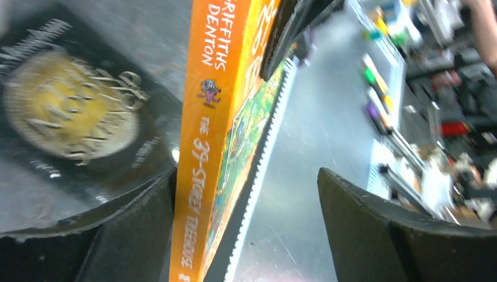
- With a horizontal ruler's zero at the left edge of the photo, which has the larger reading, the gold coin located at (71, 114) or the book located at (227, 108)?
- The book
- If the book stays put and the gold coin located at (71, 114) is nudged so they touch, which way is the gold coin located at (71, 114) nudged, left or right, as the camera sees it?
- Right
